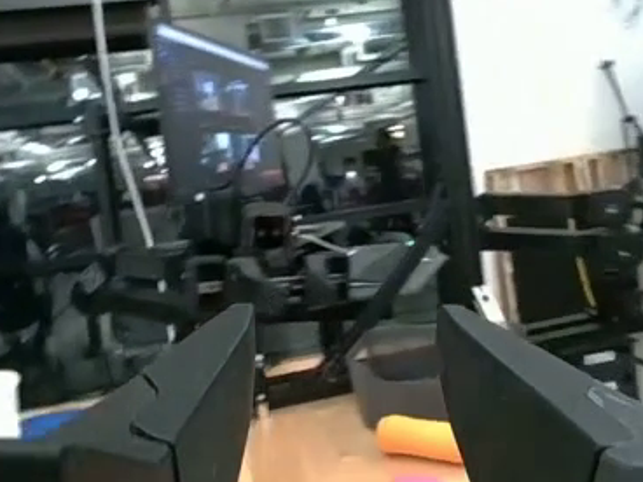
Q1. How much depth separates the orange tube at <423, 435> from the spot at pixel <446, 130>, in millimetres? A rough figure will do.
A1. About 297mm.

Q2. How far from the orange tube at <423, 435> is the spot at pixel <507, 395>, in millimetres? A rough figure will do.
A2. About 514mm.

Q3. What distance separates the spot at pixel <442, 30> from the camera, in millimetres? A rough figure will do.
A3. About 860mm.

Q4. How far away from the viewer does the spot at pixel <394, 296> sit, in millimetres? A rough figure will do.
A4. About 710mm.

